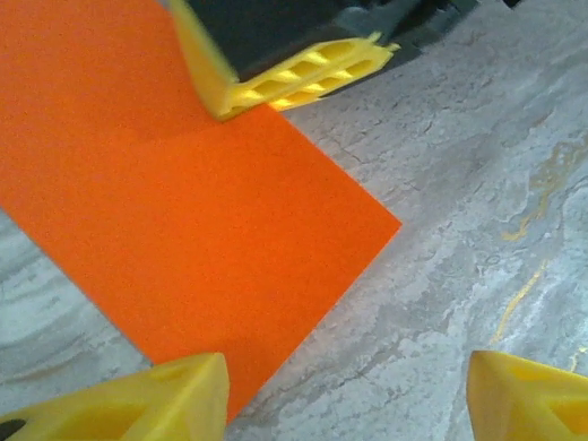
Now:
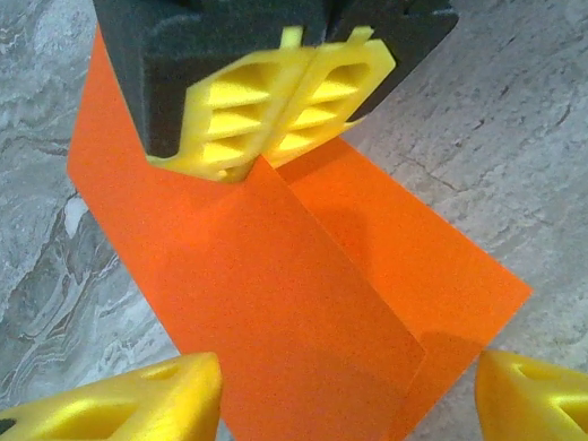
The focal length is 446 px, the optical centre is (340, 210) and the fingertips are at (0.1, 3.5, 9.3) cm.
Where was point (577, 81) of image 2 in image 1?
[435, 109]
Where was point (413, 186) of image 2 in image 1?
[331, 155]
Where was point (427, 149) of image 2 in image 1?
[342, 132]
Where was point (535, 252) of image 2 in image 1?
[409, 206]
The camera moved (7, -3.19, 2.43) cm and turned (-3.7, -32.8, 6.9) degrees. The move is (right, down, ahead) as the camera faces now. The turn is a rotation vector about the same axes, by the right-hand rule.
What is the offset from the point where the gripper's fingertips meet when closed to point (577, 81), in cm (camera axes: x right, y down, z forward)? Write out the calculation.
In image 1: (435, 109)
Lens distortion: small
Without the rotation = (435, 109) rotated by (3.7, 32.8, -6.9) degrees = (766, -1)
Shift in x = 766 - 577 = 189 px
Pixels from centre = 766 - 340 = 426 px
Depth = (focal length * move right - pixels from centre * move ahead) / shift = (446 * 7 - 426 * 2.43) / 189 = (3122 - 1035.18) / 189 = 2086.82 / 189 = 11.0 cm
Right of the camera = (x - centre x) * depth / focal length = (577 - 340) * 11.0 / 446 = 5.8 cm
Down from the camera = (y - centre y) * depth / focal length = (81 - 210) * 11.0 / 446 = -3.2 cm
Offset = (right, down, depth) - fingertips = (5.8, -3.2, 11.0) - (0.1, 3.5, 9.3) = (5.7, -6.7, 1.7) cm
If I closed now, would that point be between the fingertips? no
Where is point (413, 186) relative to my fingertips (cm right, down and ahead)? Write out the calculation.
In image 1: (331, 155)
Lens distortion: small
Without the rotation = (331, 155) rotated by (3.7, 32.8, -6.9) degrees = (605, 97)
Shift in x = 605 - 413 = 192 px
Pixels from centre = 605 - 340 = 265 px
Depth = (focal length * move right - pixels from centre * move ahead) / shift = (446 * 7 - 265 * 2.43) / 192 = (3122 - 643.95) / 192 = 2478.05 / 192 = 12.9 cm
Right of the camera = (x - centre x) * depth / focal length = (413 - 340) * 12.9 / 446 = 2.1 cm
Down from the camera = (y - centre y) * depth / focal length = (186 - 210) * 12.9 / 446 = -0.7 cm
Offset = (right, down, depth) - fingertips = (2.1, -0.7, 12.9) - (0.1, 3.5, 9.3) = (2.0, -4.2, 3.6) cm
If I closed now, would that point be between the fingertips? no
